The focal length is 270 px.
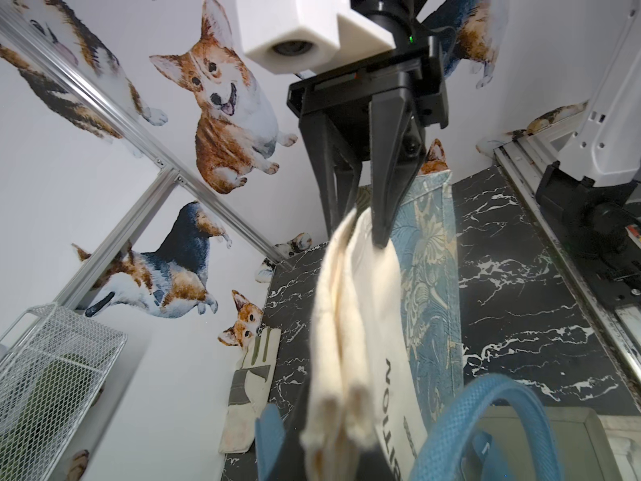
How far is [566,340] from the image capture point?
0.359 m

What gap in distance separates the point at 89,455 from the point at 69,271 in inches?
11.81

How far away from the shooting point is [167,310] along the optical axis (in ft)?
2.108

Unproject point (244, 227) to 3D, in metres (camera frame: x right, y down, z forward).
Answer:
(-0.245, -0.039, 0.892)

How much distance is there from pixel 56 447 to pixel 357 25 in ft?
1.804

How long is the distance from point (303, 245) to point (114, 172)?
542 millimetres

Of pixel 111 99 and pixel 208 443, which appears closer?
pixel 208 443

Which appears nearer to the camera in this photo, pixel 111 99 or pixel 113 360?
pixel 113 360

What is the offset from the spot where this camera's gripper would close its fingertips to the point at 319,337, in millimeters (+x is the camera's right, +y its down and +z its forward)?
(-5, -21, -15)

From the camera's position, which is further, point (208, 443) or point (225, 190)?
point (225, 190)

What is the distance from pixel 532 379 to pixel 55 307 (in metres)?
0.674

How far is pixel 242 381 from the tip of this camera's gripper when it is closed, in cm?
68.0

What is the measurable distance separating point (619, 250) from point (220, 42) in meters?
0.764

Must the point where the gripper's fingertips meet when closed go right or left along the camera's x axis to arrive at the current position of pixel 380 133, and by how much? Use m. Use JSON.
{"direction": "right", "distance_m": 0.031}

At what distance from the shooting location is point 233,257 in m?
0.843

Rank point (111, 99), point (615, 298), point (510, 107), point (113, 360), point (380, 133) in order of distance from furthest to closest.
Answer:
point (111, 99) → point (510, 107) → point (113, 360) → point (615, 298) → point (380, 133)

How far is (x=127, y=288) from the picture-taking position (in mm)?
595

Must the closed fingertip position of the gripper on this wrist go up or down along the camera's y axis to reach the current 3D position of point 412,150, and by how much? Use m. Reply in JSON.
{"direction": "up", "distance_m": 0.106}

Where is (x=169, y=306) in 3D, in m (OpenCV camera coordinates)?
(-0.351, 0.144, 0.650)

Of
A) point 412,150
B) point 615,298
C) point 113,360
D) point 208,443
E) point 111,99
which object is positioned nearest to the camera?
point 412,150

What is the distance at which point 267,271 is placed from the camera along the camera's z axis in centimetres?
92.7

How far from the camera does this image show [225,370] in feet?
2.289

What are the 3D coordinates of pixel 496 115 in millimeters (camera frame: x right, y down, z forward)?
(396, -262, 579)

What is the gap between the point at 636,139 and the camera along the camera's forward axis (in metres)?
0.265

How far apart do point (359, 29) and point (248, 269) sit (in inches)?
31.34

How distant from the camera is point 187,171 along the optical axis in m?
0.780

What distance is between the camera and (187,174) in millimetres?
781
